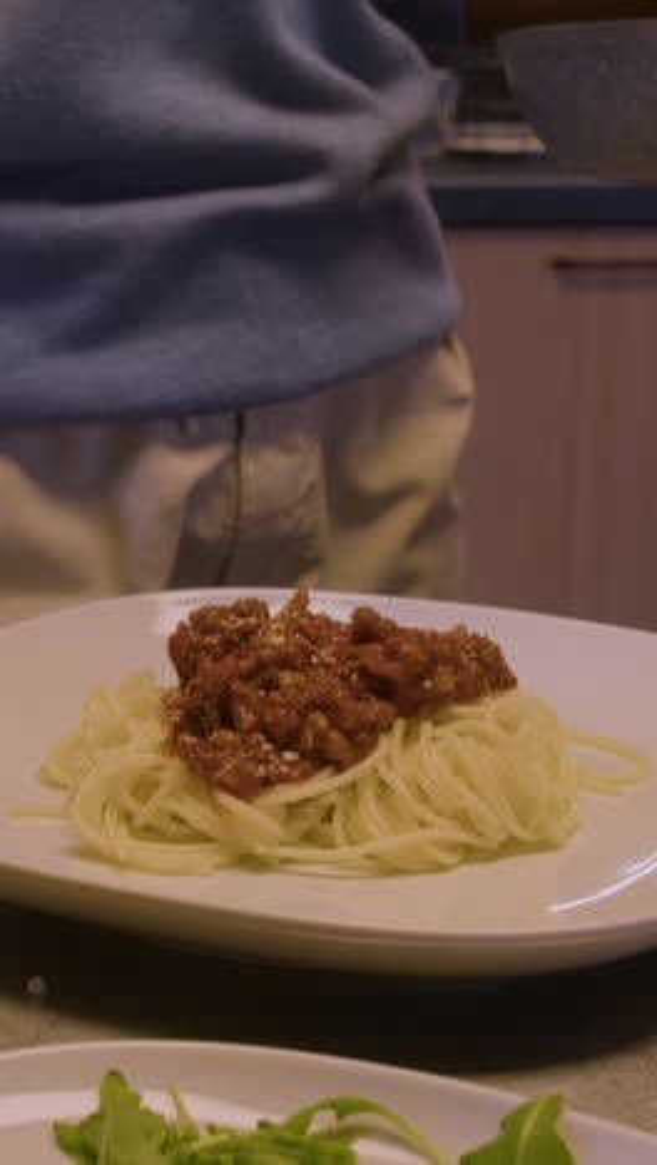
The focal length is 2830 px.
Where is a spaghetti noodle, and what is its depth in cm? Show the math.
Position in the image: (337, 812)
Edge pixels: (38, 807), (645, 772)
Apparent span = √((645 - 38)² + (807 - 772)²) = 608 px
Real span ≈ 19.0 cm
Distance from the camera = focal length × real span / apparent span = 2830 × 19.0 / 608 = 88.4 cm
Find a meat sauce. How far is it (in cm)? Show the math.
Position in the image: (309, 688)
Edge pixels: (165, 708), (503, 658)
Apparent span = √((503 - 165)² + (708 - 658)²) = 342 px
Real span ≈ 10.7 cm
Distance from the camera = focal length × real span / apparent span = 2830 × 10.7 / 342 = 88.5 cm
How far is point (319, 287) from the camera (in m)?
1.17
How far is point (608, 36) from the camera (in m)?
0.80
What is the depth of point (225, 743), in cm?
87.4
